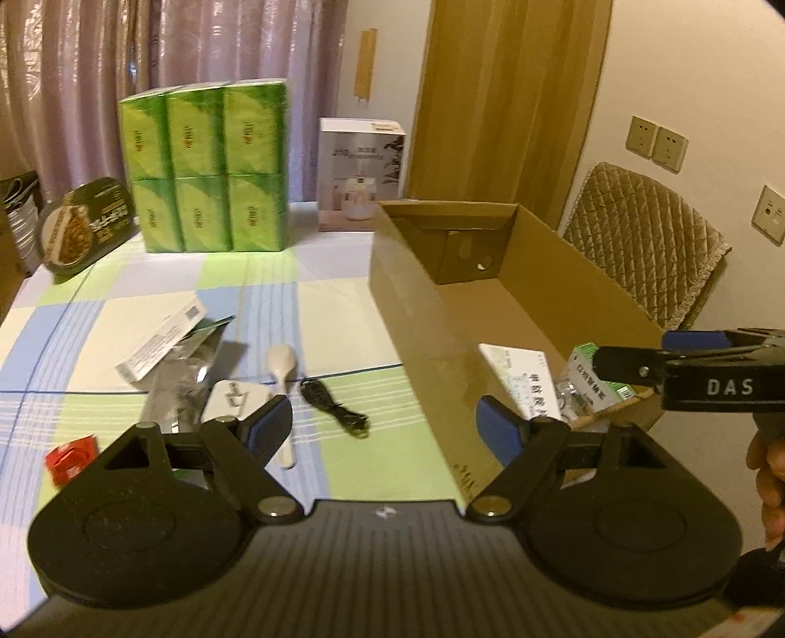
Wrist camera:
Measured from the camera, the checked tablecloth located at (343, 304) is 47.1 centimeters away.
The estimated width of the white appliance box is 13.6 centimeters.
